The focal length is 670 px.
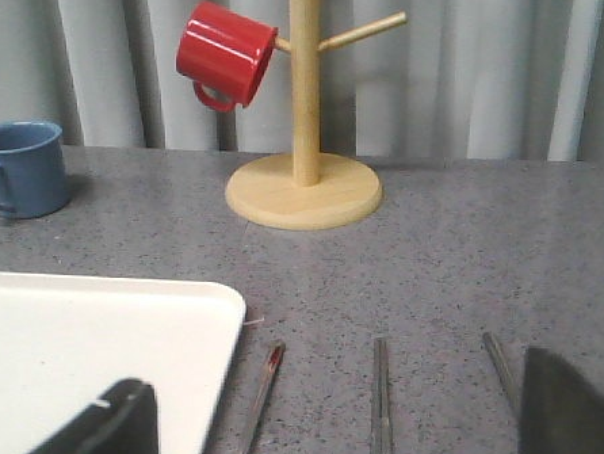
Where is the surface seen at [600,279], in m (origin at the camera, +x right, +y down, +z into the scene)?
(0.227, 0.040, 0.500)

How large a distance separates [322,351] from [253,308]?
0.069 meters

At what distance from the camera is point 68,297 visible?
1.606 feet

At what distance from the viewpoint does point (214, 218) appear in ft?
1.953

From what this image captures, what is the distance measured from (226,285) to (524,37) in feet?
1.244

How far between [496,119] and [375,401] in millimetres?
390

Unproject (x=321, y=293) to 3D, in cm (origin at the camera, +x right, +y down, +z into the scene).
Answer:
(1.5, 4.9, 49.2)

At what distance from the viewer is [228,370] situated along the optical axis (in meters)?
0.405

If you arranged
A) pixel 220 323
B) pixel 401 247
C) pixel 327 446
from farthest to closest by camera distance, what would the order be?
pixel 401 247 > pixel 220 323 > pixel 327 446

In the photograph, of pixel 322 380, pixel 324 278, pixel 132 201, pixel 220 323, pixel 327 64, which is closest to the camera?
pixel 322 380

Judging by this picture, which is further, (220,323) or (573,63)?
(573,63)

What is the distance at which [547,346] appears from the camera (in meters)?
0.435

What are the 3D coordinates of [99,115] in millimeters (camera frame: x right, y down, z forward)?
(-217, -119, 732)

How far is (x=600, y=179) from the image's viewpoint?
0.653 m

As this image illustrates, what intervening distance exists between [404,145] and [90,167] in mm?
328

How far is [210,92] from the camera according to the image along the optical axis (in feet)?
2.037

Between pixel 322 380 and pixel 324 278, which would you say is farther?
pixel 324 278

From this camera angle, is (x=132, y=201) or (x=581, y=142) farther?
(x=581, y=142)

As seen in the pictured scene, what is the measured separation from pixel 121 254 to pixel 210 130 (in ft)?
0.771

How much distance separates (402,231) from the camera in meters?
0.571

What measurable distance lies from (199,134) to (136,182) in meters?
0.106

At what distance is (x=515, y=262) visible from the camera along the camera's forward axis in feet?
1.723

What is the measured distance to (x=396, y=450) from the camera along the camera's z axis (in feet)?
1.187
